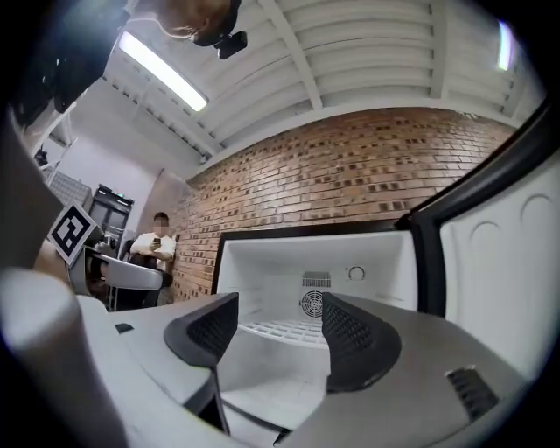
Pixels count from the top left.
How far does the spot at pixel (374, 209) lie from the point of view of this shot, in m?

0.634 m

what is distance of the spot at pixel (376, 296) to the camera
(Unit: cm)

29.5 cm

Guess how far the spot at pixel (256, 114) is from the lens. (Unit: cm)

145.7 cm

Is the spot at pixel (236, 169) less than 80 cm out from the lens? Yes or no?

no

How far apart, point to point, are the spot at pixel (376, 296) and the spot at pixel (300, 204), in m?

0.663 m

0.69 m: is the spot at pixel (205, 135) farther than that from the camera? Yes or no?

yes

